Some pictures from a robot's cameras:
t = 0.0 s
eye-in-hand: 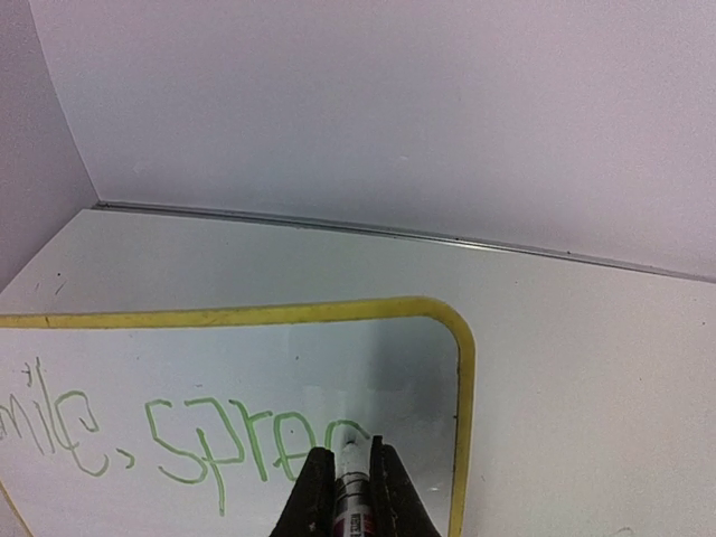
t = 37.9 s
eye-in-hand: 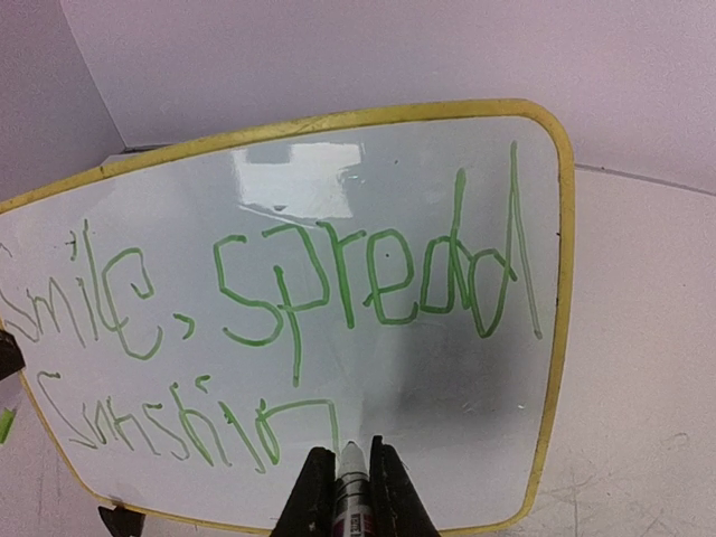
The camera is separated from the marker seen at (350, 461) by 0.09 m.
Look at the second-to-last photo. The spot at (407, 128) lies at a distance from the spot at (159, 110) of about 0.36 m.
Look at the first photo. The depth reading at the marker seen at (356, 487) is 0.08 m.
